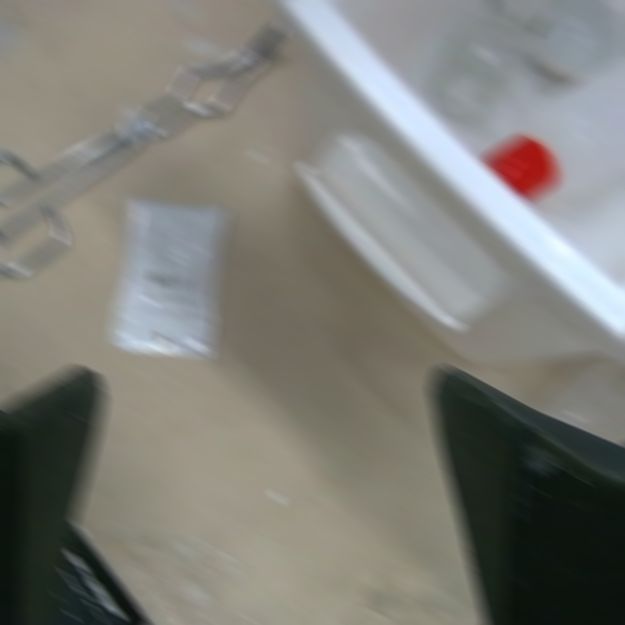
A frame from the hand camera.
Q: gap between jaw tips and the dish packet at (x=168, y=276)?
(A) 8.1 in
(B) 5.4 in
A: (A) 8.1 in
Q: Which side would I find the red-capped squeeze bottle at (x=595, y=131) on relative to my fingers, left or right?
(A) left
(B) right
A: (B) right
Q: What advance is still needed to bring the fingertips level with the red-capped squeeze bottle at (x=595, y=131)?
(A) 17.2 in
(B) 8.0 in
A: (B) 8.0 in
